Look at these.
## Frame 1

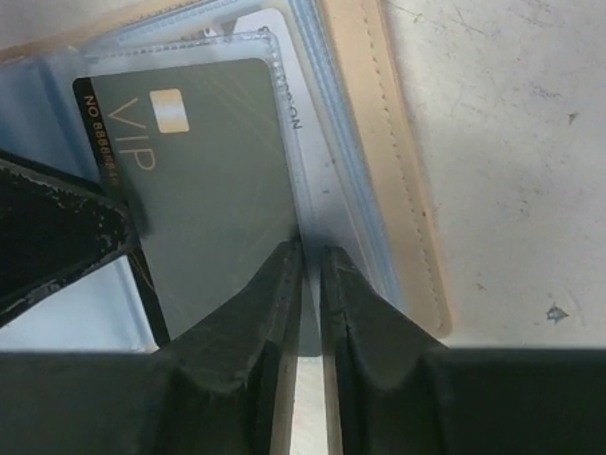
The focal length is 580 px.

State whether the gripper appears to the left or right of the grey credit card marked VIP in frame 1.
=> right
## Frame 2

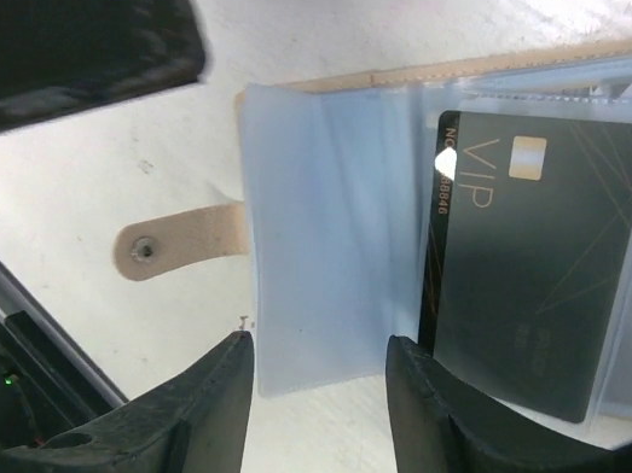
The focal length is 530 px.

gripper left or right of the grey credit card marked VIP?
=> left
